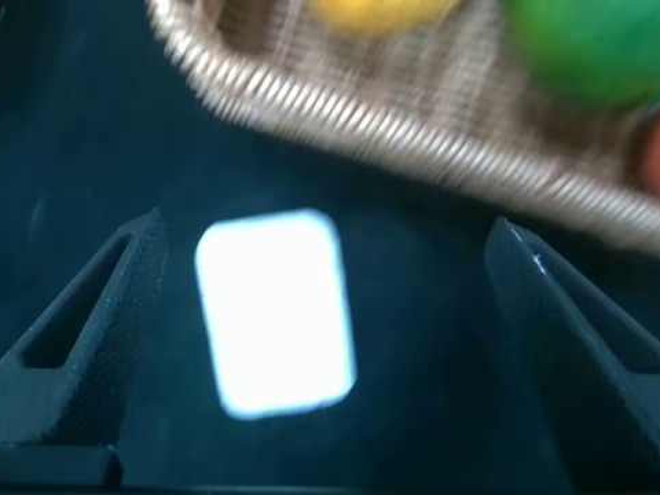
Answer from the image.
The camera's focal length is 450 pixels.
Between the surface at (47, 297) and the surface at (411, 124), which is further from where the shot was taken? the surface at (47, 297)
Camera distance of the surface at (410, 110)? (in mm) 201 millimetres
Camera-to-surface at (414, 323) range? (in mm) 221 millimetres
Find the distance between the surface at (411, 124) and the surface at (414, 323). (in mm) 112 millimetres
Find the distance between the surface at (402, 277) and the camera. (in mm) 217 millimetres
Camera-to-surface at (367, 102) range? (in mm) 198 millimetres
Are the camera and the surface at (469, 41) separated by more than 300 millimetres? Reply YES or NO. NO
